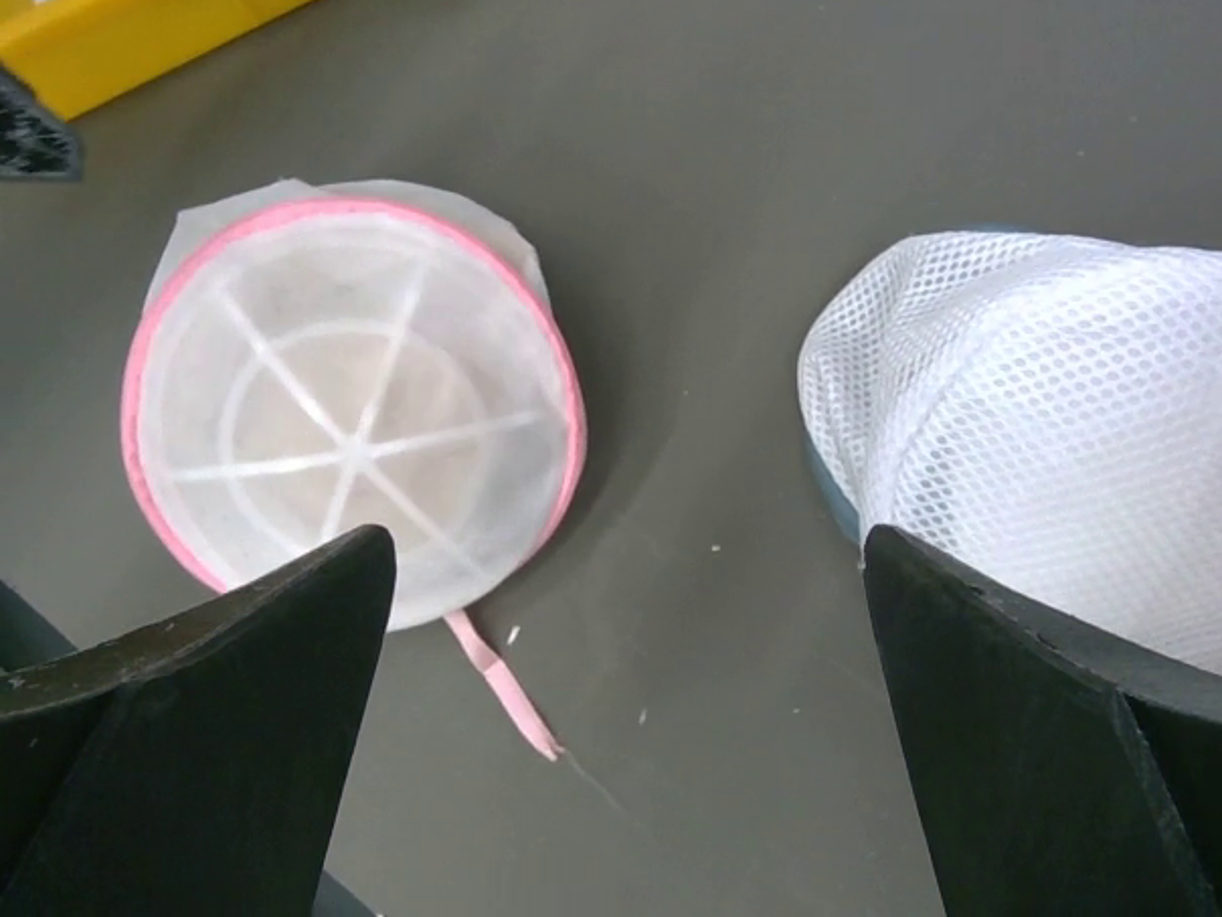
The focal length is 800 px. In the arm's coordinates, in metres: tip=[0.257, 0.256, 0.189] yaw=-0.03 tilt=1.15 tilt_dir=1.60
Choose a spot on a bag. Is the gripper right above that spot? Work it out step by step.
Bag: pixel (344, 411)
Where the gripper would land: (690, 608)
Error right in the image ≈ -0.111 m
Error up in the image ≈ 0.060 m
Image right, in the arm's axes = (cos(yaw), sin(yaw)) = (cos(-0.03), sin(-0.03)) = (1.000, -0.030)
Image up, in the arm's axes = (-sin(yaw), cos(yaw)) = (0.030, 1.000)
Move = error right · image right + error up · image up = -0.111 · (1.000, -0.030) + 0.060 · (0.030, 1.000) = (-0.109, 0.063) m
New position = tip + move = (0.257, 0.256) + (-0.109, 0.063) = (0.148, 0.319) m
Distance to move = √((-0.109)² + 0.063²) = 0.126 m
Lined up (within 0.02 m)? 0.126 ≥ 0.02, so no
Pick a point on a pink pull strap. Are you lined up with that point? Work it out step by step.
Pink pull strap: pixel (494, 685)
Where the gripper would land: (690, 608)
Error right in the image ≈ -0.080 m
Error up in the image ≈ -0.030 m
Image right, in the arm's axes = (cos(yaw), sin(yaw)) = (cos(-0.03), sin(-0.03)) = (1.000, -0.030)
Image up, in the arm's axes = (-sin(yaw), cos(yaw)) = (0.030, 1.000)
Move = error right · image right + error up · image up = -0.080 · (1.000, -0.030) + (-0.030) · (0.030, 1.000) = (-0.081, -0.028) m
New position = tip + move = (0.257, 0.256) + (-0.081, -0.028) = (0.176, 0.228) m
Distance to move = √((-0.081)² + (-0.028)²) = 0.086 m
Lined up (within 0.02 m)? 0.086 ≥ 0.02, so no
